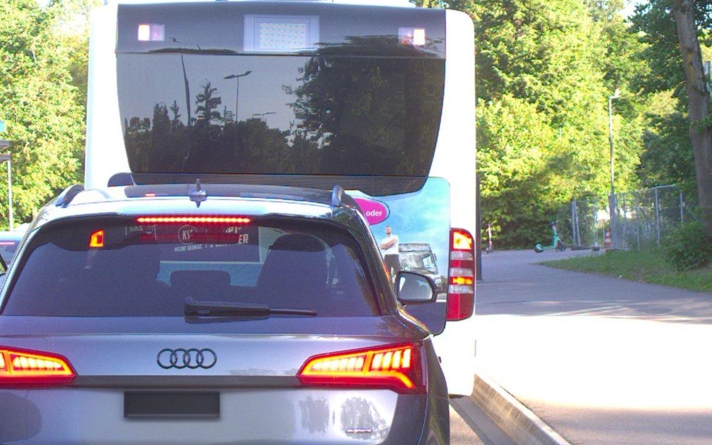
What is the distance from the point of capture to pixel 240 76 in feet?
40.5

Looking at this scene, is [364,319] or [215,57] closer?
[364,319]

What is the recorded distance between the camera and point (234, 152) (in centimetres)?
1237

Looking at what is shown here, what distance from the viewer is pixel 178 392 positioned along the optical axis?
655 centimetres

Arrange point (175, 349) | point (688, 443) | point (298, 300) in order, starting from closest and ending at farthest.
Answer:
point (175, 349)
point (298, 300)
point (688, 443)

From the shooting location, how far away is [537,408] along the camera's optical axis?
46.2 ft

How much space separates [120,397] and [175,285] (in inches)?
17.1

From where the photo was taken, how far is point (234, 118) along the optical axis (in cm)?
1232

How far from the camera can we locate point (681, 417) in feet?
42.9

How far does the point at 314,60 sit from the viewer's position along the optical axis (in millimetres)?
12352

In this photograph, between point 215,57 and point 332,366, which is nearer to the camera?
point 332,366

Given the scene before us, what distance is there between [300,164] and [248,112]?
463mm

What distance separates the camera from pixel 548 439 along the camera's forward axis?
12657mm

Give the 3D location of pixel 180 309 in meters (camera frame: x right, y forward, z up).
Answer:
(-0.59, 6.62, -0.29)

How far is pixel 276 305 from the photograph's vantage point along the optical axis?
656 cm

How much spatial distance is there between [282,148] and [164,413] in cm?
582

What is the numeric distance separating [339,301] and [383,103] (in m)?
5.20

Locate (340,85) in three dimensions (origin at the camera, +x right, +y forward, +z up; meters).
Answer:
(-0.10, 12.34, 0.85)

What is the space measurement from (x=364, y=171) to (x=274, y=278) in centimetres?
568

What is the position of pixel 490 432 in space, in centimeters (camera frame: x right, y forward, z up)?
(96, 1398, -149)

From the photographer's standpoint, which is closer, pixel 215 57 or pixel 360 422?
pixel 360 422

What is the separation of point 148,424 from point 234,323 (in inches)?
17.5

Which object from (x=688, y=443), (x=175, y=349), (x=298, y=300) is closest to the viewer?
(x=175, y=349)
